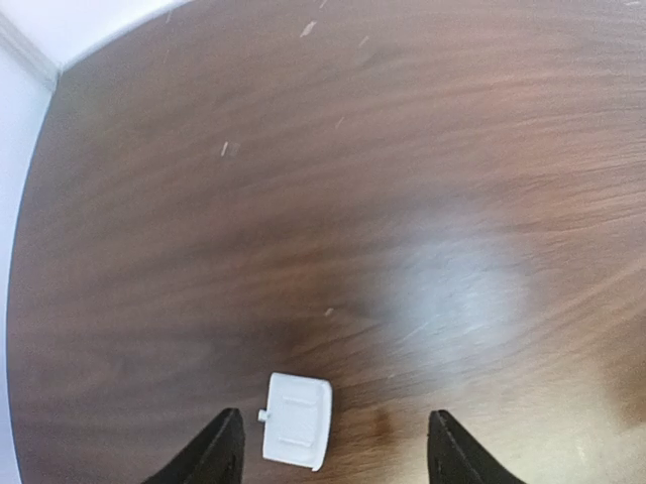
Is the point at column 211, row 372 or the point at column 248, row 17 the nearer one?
point at column 211, row 372
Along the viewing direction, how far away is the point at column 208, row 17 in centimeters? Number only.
30.8
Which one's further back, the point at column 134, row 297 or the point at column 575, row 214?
point at column 134, row 297
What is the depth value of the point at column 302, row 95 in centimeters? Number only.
23.8
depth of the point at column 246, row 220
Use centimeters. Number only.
21.2
